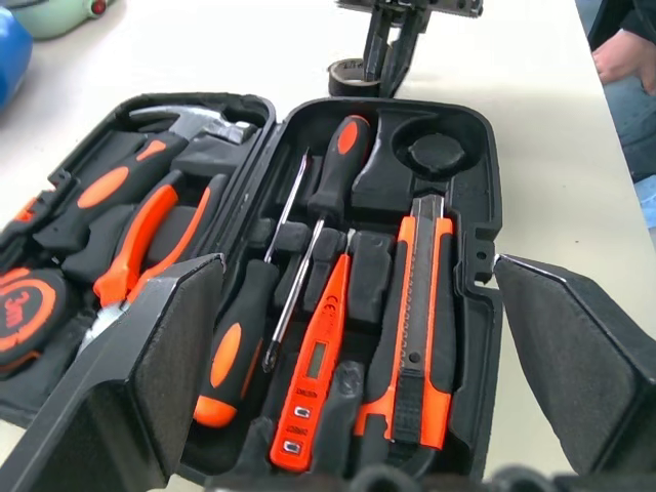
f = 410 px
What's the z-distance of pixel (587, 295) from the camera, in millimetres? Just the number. 71
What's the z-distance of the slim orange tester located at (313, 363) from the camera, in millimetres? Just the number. 186
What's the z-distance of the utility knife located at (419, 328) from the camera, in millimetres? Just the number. 189
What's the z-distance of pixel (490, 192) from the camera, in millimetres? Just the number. 228
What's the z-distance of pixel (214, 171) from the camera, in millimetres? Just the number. 272
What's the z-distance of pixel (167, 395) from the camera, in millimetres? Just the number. 68
